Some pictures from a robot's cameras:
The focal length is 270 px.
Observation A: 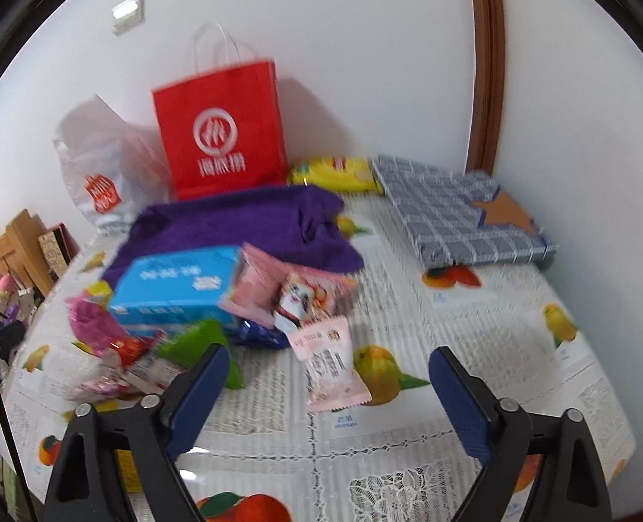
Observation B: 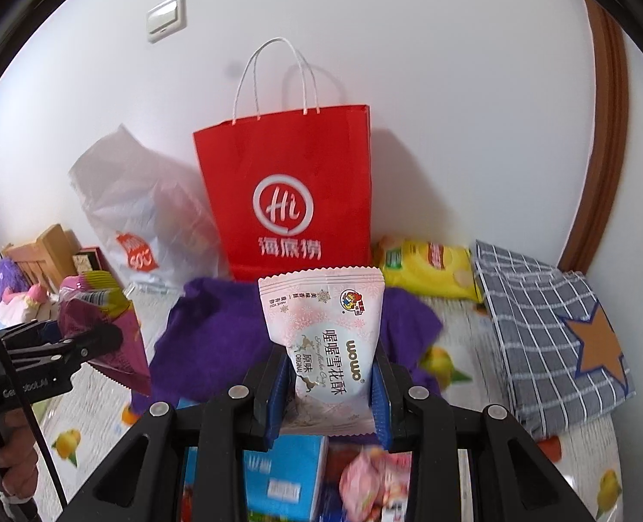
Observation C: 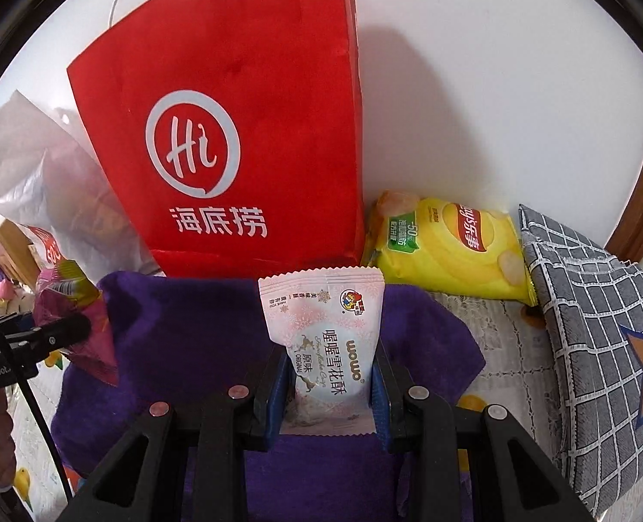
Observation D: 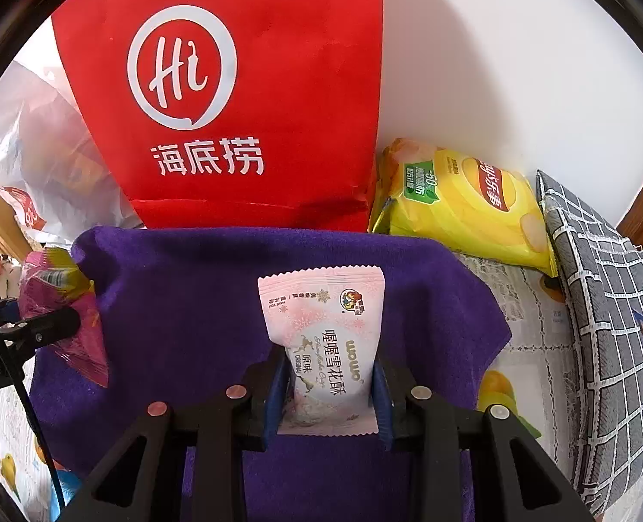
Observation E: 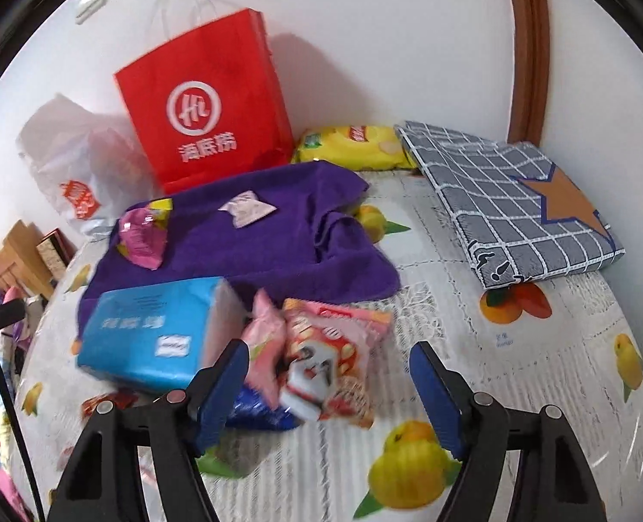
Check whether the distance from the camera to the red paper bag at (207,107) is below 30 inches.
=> Yes.
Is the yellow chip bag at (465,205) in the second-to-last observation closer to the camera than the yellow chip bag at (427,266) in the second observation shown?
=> Yes.
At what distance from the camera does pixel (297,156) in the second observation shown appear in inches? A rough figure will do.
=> 12 inches.
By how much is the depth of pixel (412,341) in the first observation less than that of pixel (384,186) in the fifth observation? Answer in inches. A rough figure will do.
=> 4 inches.
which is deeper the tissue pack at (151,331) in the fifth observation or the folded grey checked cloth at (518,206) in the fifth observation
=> The folded grey checked cloth.
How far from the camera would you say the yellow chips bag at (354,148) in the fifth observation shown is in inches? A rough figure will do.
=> 14 inches.
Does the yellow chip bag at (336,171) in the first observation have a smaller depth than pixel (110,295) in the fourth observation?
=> No.
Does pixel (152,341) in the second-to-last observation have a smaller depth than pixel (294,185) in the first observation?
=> Yes.
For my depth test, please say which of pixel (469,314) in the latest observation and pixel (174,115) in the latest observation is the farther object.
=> Pixel (174,115) in the latest observation.
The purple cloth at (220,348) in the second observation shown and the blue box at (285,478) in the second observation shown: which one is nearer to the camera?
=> The blue box.
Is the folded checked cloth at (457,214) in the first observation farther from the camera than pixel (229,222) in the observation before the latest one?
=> Yes.
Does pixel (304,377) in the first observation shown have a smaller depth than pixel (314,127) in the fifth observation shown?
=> Yes.
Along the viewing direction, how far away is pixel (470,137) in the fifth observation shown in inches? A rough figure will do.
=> 16 inches.
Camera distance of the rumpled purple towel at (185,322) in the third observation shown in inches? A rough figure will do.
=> 9 inches.
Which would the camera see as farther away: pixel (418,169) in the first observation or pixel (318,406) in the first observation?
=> Pixel (418,169) in the first observation.
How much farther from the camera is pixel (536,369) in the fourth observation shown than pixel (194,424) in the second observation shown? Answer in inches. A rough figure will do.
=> 3 inches.
